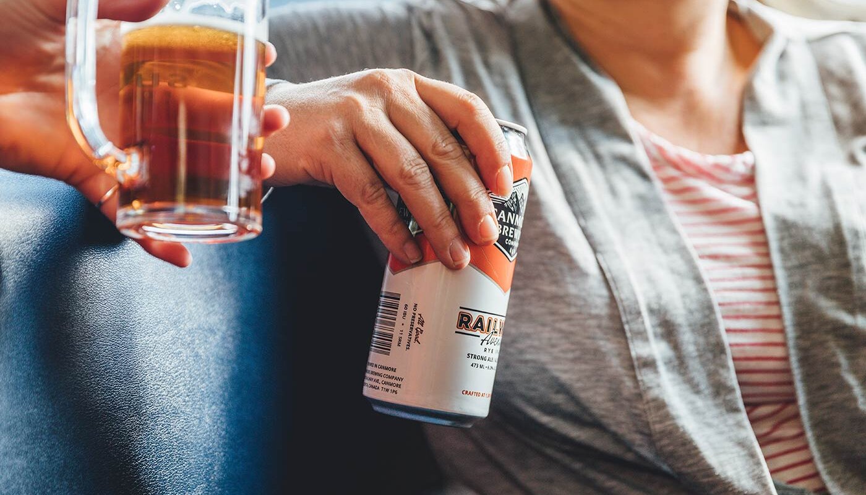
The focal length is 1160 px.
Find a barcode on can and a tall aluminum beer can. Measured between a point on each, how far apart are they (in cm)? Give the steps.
Barcode on can: pixel (385, 322), depth: about 60.8 cm
Tall aluminum beer can: pixel (447, 318), depth: about 58.7 cm
Difference across the image: about 3.2 cm
Depth difference = 60.8 - 58.7 = 2.1 cm
Distance = sqrt(difference across the image^2 + depth difference^2) = sqrt(3.2^2 + 2.1^2) = 3.8 cm
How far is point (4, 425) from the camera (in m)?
0.520
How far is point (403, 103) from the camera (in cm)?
60.0
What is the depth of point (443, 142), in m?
0.587
